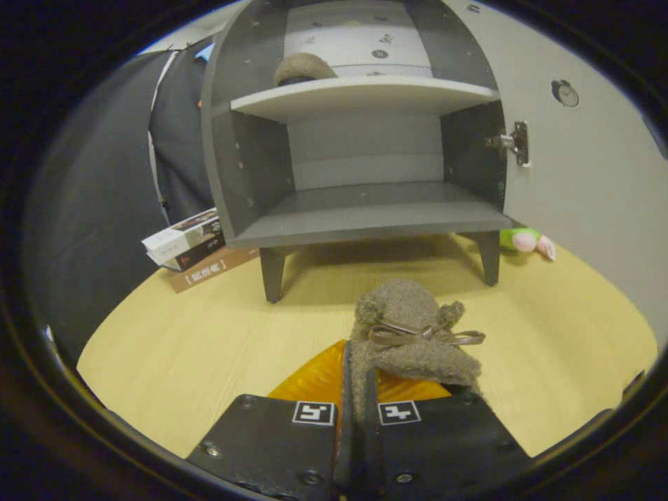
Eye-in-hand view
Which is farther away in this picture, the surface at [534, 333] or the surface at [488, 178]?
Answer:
the surface at [488, 178]
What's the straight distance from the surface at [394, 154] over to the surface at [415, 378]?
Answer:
about 44.8 cm
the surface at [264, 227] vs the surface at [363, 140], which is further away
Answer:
the surface at [363, 140]
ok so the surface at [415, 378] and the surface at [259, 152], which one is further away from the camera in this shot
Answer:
the surface at [259, 152]
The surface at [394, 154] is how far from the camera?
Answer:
about 40.9 cm
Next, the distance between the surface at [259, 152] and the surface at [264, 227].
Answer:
about 14.6 cm
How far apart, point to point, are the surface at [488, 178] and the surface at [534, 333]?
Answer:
about 24.4 cm
